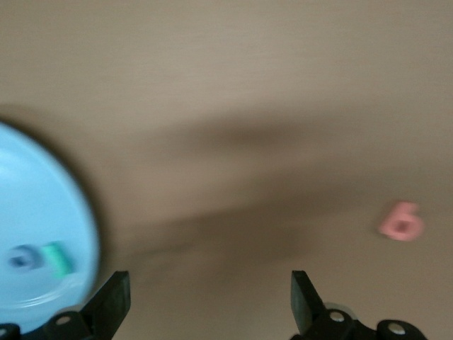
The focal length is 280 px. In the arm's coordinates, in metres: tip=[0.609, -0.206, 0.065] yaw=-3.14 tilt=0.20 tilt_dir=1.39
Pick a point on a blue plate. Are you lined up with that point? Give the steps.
Blue plate: at (49, 244)
Where the gripper would land: (219, 222)
Error right in the picture ≈ -0.147 m
Error up in the picture ≈ -0.016 m
Picture right, in the arm's axes = (cos(yaw), sin(yaw)) = (cos(-3.14), sin(-3.14)) = (-1.000, -0.002)
Picture up, in the arm's axes = (-sin(yaw), cos(yaw)) = (0.002, -1.000)
Move = error right × picture right + error up × picture up = -0.147 × (-1.000, -0.002) + (-0.016) × (0.002, -1.000) = (0.147, 0.016) m
New position = tip + move = (0.609, -0.206) + (0.147, 0.016) = (0.756, -0.190) m
Length of the move = √(0.147² + 0.016²) = 0.148 m
Lined up (within 0.02 m)? 0.148 ≥ 0.02, so no
